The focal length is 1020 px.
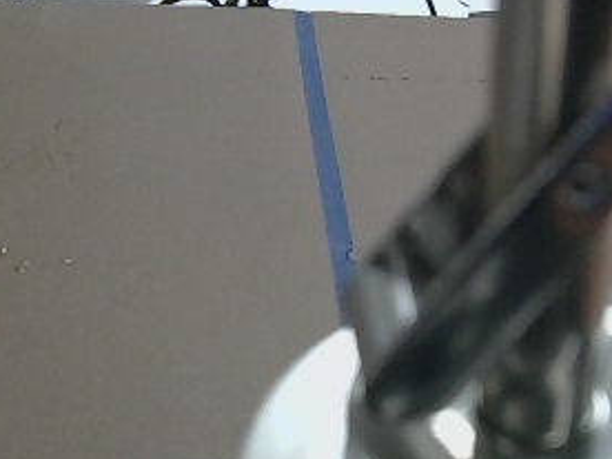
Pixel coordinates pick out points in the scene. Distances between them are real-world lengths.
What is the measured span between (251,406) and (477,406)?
0.617 feet

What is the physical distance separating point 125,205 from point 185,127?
0.067 m

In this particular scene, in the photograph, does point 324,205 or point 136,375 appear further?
point 324,205

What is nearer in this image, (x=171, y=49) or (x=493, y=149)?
(x=493, y=149)

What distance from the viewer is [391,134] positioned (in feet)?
1.610

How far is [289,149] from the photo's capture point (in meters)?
0.473

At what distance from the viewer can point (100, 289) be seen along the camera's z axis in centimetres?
38.6

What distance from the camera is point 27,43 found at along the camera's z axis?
1.763ft

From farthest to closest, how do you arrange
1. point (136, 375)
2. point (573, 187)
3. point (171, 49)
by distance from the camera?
point (171, 49), point (136, 375), point (573, 187)

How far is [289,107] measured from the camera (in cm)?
50.5

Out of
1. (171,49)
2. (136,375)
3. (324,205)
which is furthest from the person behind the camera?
(171,49)

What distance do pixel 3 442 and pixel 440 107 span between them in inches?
11.09

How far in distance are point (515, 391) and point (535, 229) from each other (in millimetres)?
29

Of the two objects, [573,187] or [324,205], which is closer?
[573,187]

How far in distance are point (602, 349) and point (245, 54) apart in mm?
402

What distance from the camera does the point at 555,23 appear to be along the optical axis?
0.130 m

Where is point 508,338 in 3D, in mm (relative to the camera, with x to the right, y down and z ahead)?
(30, 16, 149)

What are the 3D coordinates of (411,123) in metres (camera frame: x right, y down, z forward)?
(0.052, -0.052, 0.502)

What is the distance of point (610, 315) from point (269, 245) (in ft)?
0.803

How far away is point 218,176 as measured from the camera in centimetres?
45.2

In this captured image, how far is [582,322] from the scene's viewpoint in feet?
0.488

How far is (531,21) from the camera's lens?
0.133 meters

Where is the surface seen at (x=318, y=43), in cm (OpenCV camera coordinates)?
(0.7, -10.1, 56.4)
